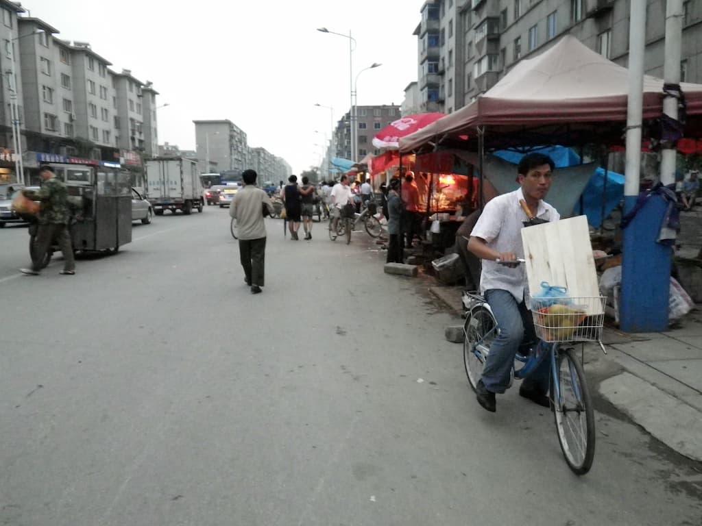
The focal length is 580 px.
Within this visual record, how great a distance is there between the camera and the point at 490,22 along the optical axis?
39406mm

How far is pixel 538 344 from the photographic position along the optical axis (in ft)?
11.8

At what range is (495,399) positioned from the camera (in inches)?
165

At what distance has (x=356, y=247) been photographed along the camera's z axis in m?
15.4

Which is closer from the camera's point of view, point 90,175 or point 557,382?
point 557,382

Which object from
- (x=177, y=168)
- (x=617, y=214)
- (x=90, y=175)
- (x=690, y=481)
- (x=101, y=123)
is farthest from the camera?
(x=101, y=123)

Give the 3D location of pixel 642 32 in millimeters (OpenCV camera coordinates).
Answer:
(2892, -2293, 5746)

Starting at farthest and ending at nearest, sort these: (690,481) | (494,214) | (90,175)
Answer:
(90,175), (494,214), (690,481)

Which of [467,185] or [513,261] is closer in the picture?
[513,261]

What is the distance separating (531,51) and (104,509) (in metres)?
36.3

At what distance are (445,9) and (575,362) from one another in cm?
6136

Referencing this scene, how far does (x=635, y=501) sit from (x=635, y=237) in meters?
3.57

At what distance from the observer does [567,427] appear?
3.31 m

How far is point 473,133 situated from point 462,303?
283cm

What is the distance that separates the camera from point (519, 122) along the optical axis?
257 inches

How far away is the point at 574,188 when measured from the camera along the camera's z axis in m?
7.49

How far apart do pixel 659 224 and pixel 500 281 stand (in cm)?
294

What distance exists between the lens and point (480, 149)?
7031 millimetres

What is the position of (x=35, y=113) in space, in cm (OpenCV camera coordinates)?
(-2981, -1418, 5472)

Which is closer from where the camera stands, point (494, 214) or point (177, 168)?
point (494, 214)

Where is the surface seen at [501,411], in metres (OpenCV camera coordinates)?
(1.06, 1.05, 4.07)

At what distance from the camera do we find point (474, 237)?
12.3ft

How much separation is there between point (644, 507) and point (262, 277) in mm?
6639
